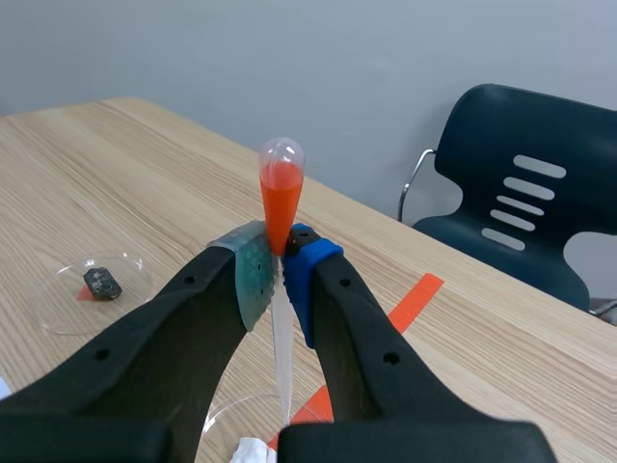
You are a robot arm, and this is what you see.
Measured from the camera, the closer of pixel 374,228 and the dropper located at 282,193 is the dropper located at 282,193.
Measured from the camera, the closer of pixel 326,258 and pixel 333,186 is pixel 326,258.
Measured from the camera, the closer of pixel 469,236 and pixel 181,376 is pixel 181,376.
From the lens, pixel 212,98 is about 98cm away.
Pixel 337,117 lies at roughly 97cm from the camera.
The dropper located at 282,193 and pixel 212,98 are 99cm apart.
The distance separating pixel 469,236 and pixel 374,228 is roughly 62cm.
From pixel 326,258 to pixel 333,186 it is 102cm.
